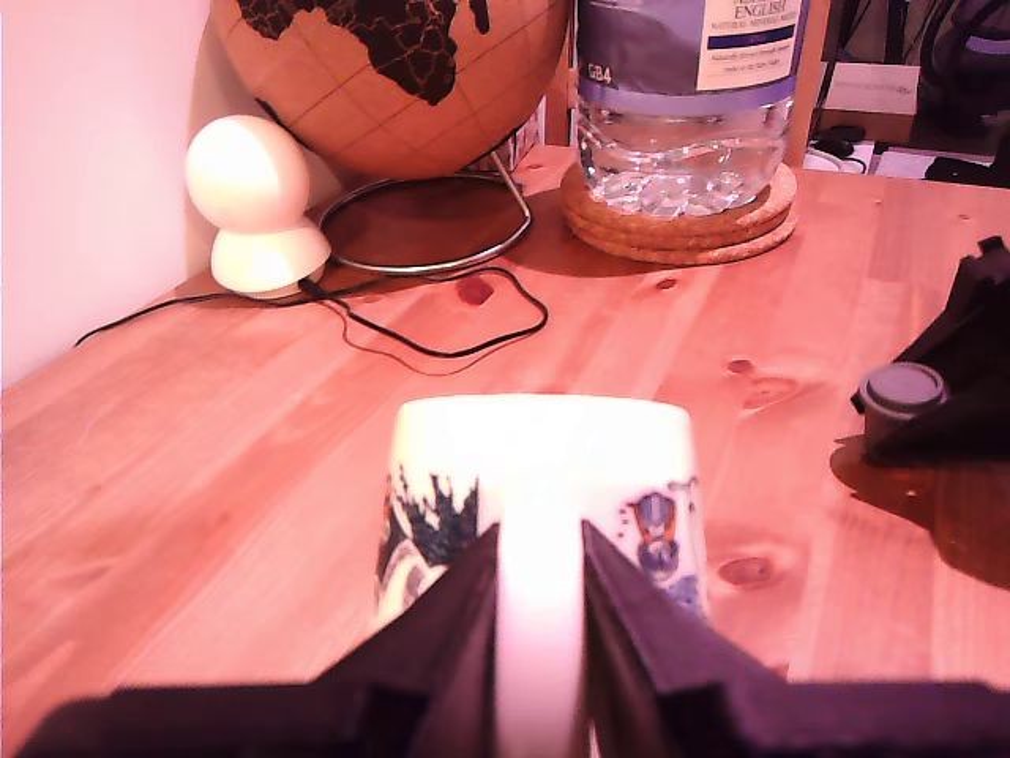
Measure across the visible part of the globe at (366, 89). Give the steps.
Physical size ≈ 20.1 cm
Opposite edges: (248, 89), (545, 89)
Size in pixels = 545 − 248 = 297 px
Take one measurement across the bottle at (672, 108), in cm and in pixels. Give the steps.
Physical size ≈ 14.7 cm
Opposite edges: (578, 108), (791, 108)
Size in pixels = 791 − 578 = 213 px
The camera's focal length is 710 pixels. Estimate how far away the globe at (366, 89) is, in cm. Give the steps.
Depth = focal length × physical size ÷ size in pixels = 710 × 20.1 ÷ 297 = 48.1 cm
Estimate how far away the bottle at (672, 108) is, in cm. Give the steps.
Depth = focal length × physical size ÷ size in pixels = 710 × 14.7 ÷ 213 = 49.0 cm
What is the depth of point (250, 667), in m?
0.284
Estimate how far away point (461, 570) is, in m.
0.110
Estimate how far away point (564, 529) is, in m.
0.129
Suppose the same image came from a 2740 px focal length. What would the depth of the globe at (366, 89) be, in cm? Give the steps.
Depth = focal length × physical size ÷ size in pixels = 2740 × 20.1 ÷ 297 = 185.4 cm
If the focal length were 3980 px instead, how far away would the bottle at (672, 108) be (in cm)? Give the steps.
Depth = focal length × physical size ÷ size in pixels = 3980 × 14.7 ÷ 213 = 274.7 cm
